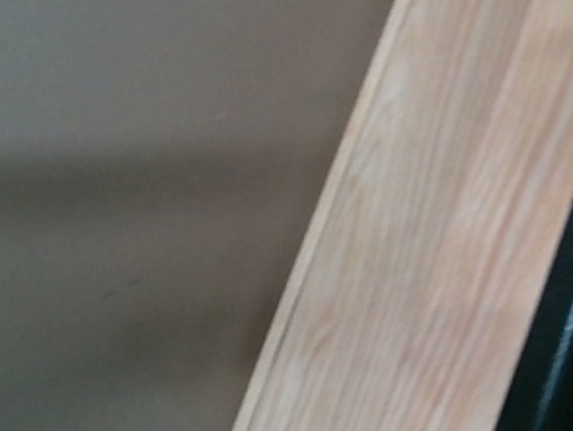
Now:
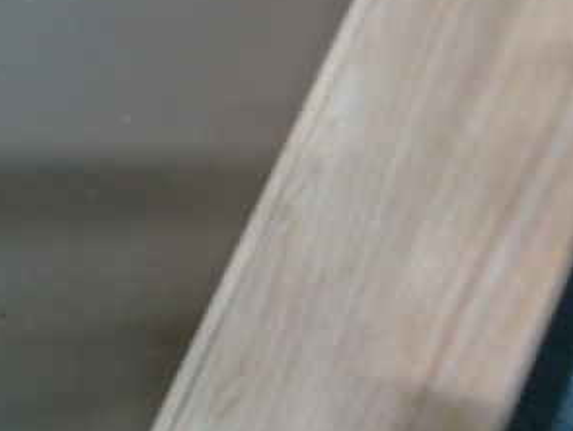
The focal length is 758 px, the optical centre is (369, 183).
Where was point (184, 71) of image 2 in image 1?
[262, 71]
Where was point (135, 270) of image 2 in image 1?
[233, 239]
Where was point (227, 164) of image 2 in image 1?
[301, 147]
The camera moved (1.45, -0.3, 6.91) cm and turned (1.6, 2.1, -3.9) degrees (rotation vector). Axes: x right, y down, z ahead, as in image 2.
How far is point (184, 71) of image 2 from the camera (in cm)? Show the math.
Same point in image 1: (262, 71)
Lens distortion: small
With the camera's turn undone = (262, 71) rotated by (-1.6, -2.1, 3.9) degrees = (241, 84)
Shift in x = 241 − 184 = 57 px
Pixels from centre = 241 − 369 = -128 px
Depth = (focal length × move right − pixels from centre × move ahead) ÷ shift = (758 × 1.45 − (-128) × 6.91) ÷ 57 = (1099.1 − (-884.48)) ÷ 57 = 1983.58 ÷ 57 = 34.8 cm
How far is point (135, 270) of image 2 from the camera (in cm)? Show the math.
Same point in image 1: (233, 239)
Lens distortion: small
With the camera's turn undone = (233, 239) rotated by (-1.6, -2.1, 3.9) degrees = (200, 250)
Shift in x = 200 − 135 = 65 px
Pixels from centre = 200 − 369 = -169 px
Depth = (focal length × move right − pixels from centre × move ahead) ÷ shift = (758 × 1.45 − (-169) × 6.91) ÷ 65 = (1099.1 − (-1167.79)) ÷ 65 = 2266.89 ÷ 65 = 34.9 cm
